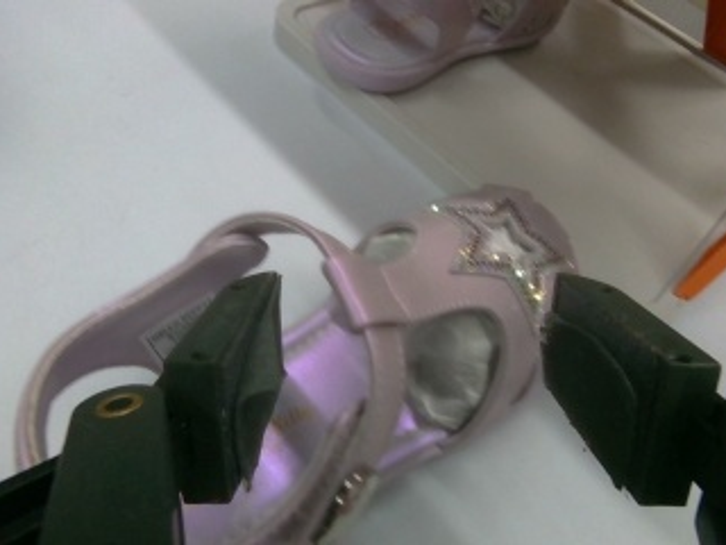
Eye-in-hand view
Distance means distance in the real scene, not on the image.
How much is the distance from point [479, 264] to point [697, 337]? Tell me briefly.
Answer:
It's about 14.6 cm.
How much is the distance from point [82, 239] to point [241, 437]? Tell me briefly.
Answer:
It's about 13.2 cm.
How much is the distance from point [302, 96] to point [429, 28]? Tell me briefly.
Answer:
It's about 6.9 cm.
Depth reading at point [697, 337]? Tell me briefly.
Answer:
About 20.1 cm.
